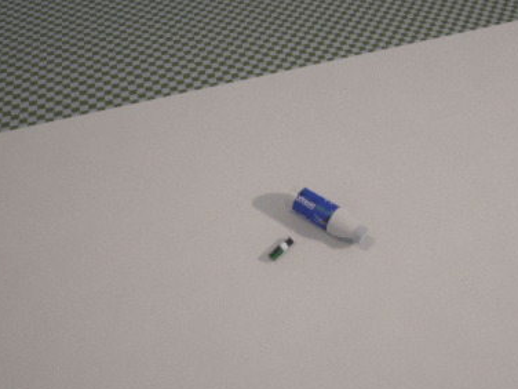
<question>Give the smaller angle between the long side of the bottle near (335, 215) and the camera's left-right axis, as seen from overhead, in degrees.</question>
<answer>39</answer>
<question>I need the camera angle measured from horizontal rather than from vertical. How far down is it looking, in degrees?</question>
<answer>53</answer>
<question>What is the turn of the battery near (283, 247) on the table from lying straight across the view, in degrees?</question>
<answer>44</answer>
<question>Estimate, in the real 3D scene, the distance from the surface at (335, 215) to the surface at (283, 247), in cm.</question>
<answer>10.1</answer>
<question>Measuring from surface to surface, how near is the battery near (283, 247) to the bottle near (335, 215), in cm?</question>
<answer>4.2</answer>
